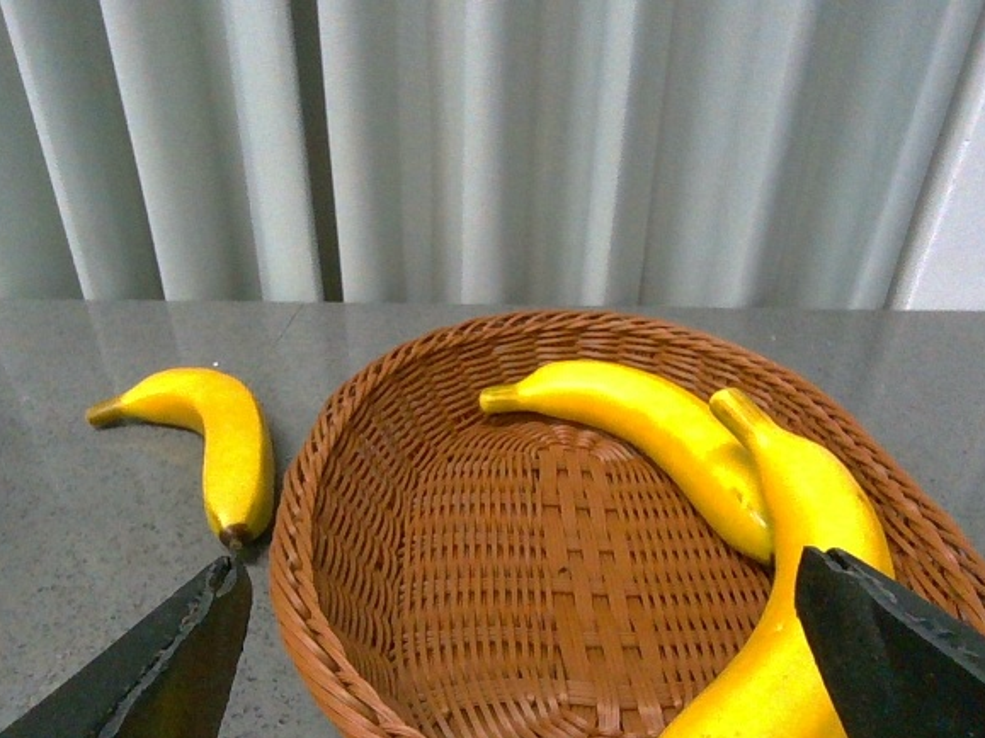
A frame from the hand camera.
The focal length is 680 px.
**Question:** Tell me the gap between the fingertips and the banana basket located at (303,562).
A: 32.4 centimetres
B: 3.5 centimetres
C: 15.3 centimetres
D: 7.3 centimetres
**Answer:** C

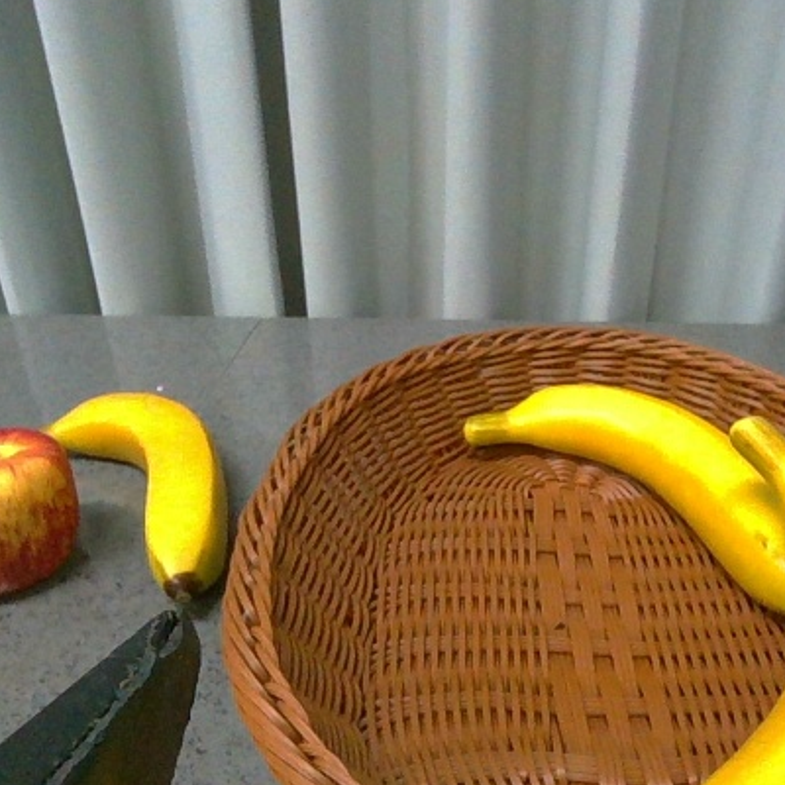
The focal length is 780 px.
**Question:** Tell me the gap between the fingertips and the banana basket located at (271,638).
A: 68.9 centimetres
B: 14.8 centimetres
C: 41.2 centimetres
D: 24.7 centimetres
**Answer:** B

